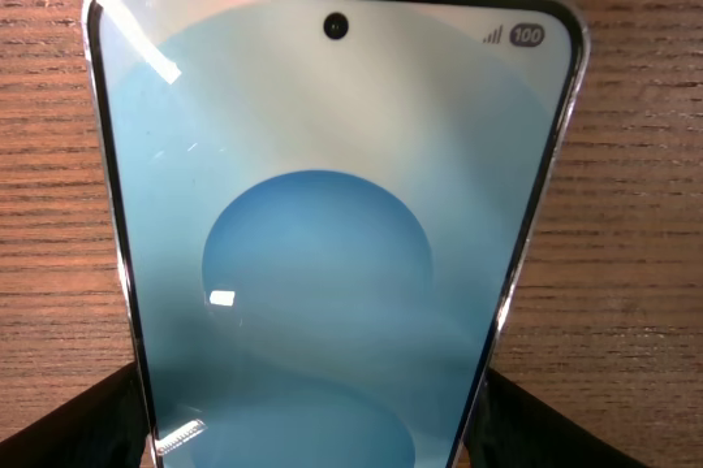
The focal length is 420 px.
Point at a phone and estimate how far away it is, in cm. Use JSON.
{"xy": [333, 130], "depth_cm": 6.5}
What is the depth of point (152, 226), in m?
0.071
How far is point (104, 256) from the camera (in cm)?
8.4
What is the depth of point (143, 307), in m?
0.078
